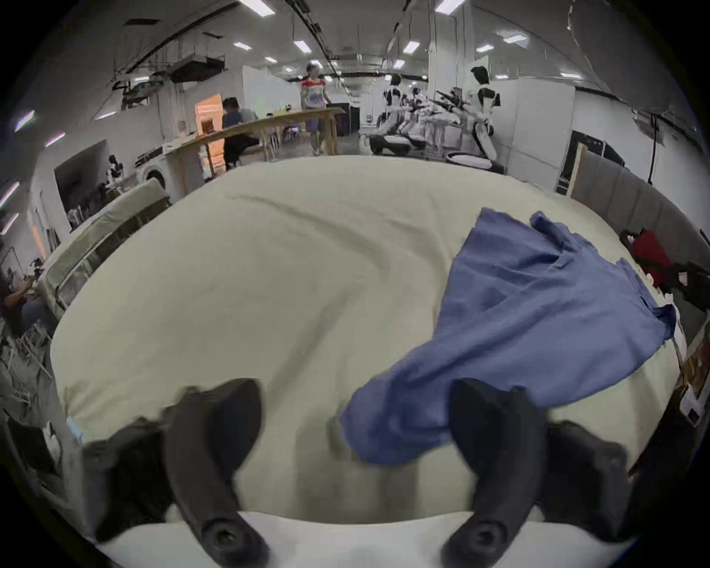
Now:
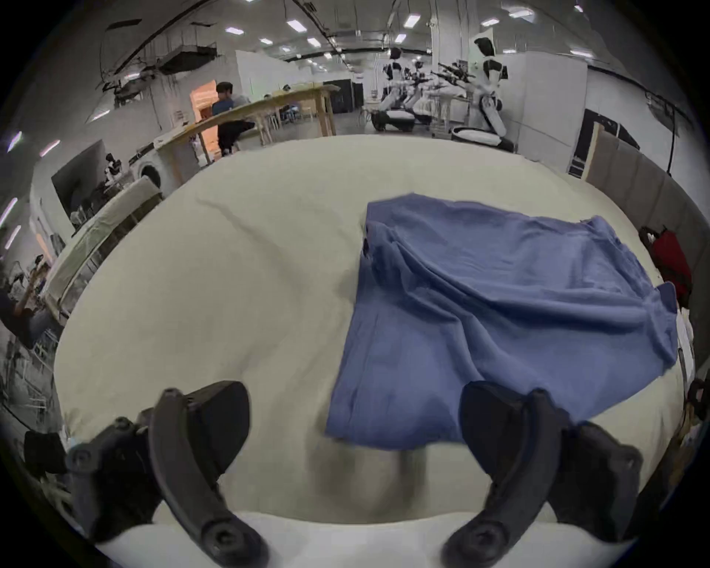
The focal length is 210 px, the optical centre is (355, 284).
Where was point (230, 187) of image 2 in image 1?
[266, 177]
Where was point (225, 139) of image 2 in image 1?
[229, 153]
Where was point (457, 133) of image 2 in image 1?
[451, 158]
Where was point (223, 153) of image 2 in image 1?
[227, 167]
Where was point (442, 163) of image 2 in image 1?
[467, 173]
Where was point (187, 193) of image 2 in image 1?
[209, 185]
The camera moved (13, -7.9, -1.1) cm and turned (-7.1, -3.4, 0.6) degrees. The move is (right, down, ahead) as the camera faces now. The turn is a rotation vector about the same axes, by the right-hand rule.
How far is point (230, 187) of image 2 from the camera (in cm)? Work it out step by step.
In image 1: (266, 177)
Lens distortion: too large to triangulate
Depth ≈ 48.3 cm
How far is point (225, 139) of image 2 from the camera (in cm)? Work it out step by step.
In image 1: (229, 153)
Lens distortion: too large to triangulate
Depth ≈ 182.2 cm
